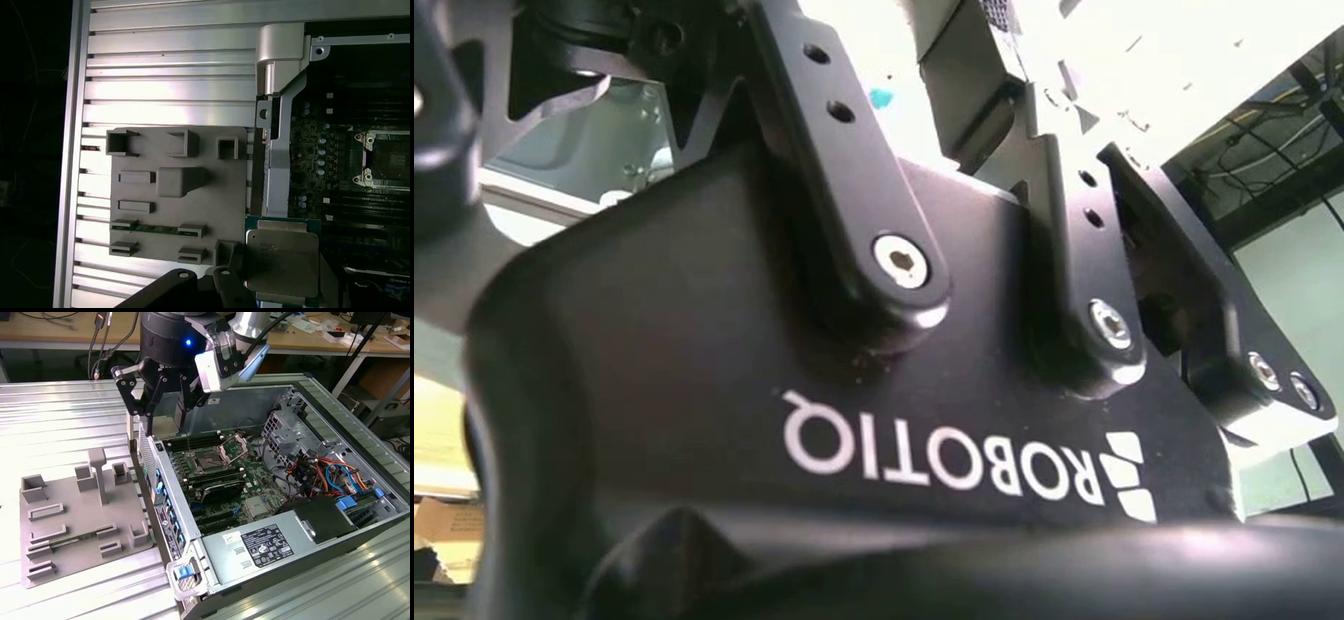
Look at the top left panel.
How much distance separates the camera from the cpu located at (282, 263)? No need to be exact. about 156 mm
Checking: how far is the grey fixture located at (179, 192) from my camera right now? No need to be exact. about 236 mm
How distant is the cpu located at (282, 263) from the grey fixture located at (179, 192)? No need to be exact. about 112 mm
